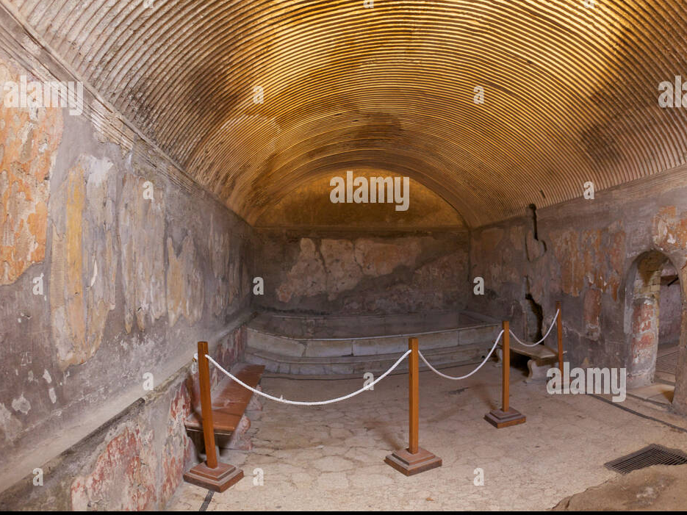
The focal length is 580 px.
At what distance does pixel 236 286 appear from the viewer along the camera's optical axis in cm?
1211

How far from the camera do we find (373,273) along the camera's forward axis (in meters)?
15.9

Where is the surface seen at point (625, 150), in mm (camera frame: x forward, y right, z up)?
(7915, 3942, 1496)

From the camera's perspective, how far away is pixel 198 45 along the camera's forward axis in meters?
5.29

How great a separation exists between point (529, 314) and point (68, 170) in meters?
10.1

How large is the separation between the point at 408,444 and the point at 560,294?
525 centimetres

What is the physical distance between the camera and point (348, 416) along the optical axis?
809 centimetres

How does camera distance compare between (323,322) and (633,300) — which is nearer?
(633,300)

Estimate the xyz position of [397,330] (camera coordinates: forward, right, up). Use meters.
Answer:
(15.43, 1.42, -1.90)

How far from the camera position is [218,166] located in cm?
855

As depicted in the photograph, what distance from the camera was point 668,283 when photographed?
456 inches

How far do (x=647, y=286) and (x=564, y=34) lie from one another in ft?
14.1

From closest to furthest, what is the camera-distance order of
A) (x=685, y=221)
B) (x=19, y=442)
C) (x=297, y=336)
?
(x=19, y=442) < (x=685, y=221) < (x=297, y=336)

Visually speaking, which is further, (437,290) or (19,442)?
(437,290)

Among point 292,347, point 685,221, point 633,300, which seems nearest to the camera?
point 685,221

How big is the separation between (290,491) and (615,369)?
5.60m

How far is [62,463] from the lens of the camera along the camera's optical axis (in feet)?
11.5

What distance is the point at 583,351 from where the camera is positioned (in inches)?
381

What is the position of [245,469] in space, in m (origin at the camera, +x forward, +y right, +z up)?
(6.13, -0.99, -2.16)

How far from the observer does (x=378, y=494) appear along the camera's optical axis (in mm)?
5402

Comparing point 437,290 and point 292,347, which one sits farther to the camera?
point 437,290

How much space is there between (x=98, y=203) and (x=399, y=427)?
464 centimetres

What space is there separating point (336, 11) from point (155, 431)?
4.33m
